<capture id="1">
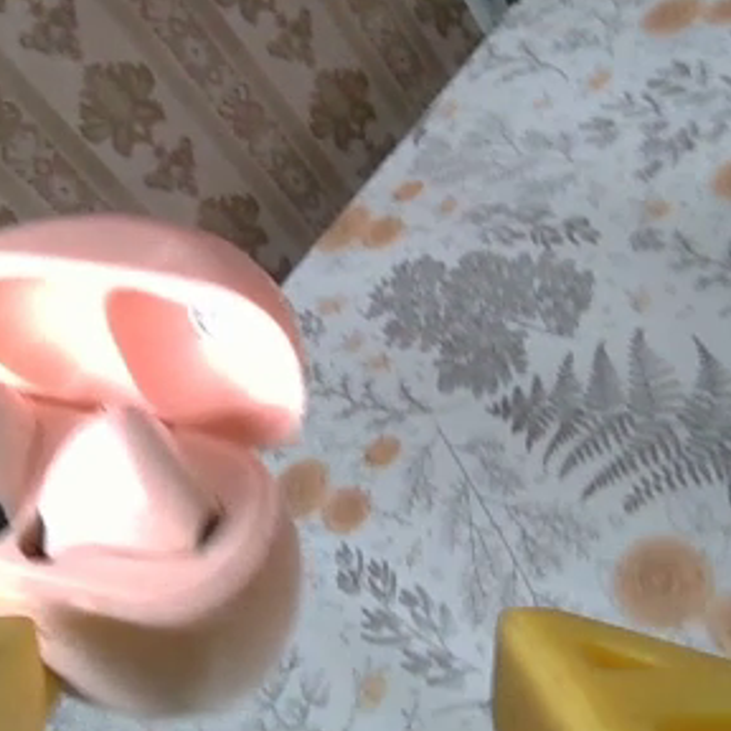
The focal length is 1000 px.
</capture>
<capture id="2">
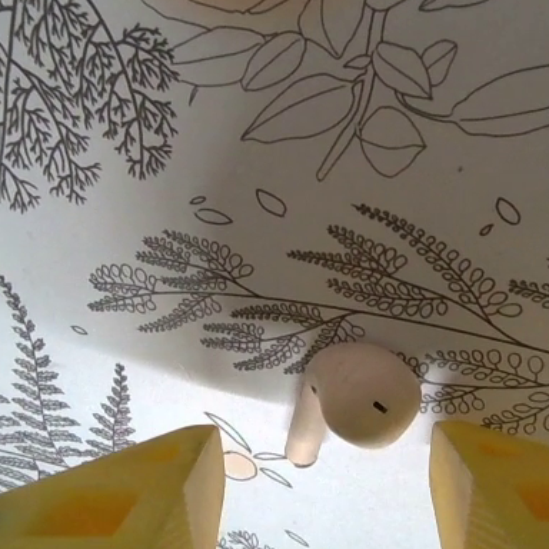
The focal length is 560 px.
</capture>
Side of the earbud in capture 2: right.
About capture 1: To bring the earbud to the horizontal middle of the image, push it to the right.
